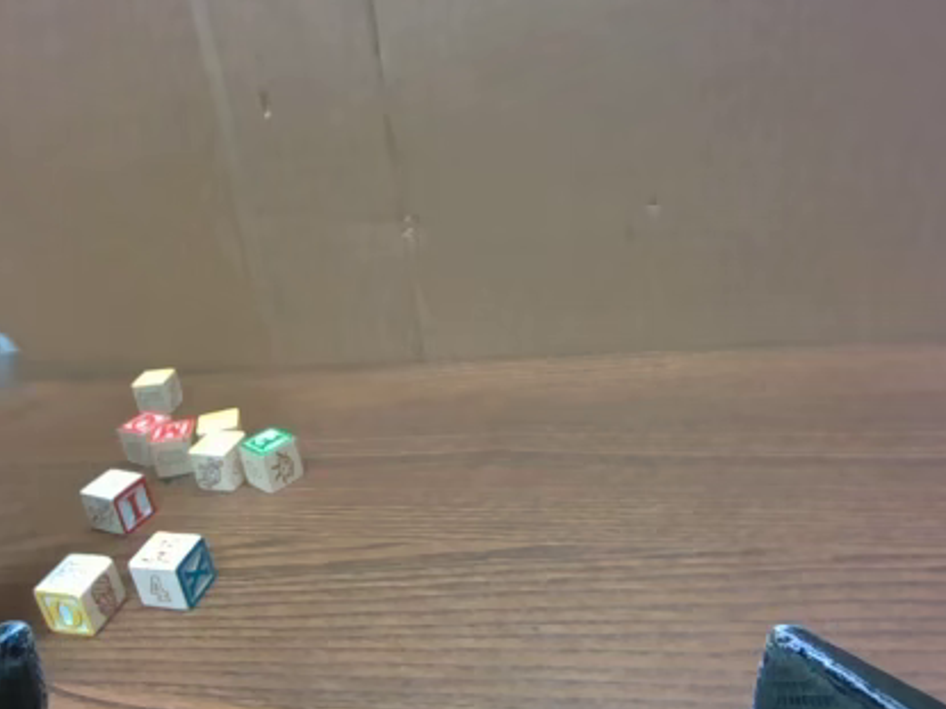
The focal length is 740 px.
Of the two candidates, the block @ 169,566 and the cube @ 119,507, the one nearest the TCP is the block.
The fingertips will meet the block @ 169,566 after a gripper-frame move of 0.121 m to the left, 0.174 m down and 0.246 m forward.
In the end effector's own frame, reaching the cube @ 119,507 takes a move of 0.177 m to the left, 0.190 m down and 0.325 m forward.
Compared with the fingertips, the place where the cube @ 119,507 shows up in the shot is higher.
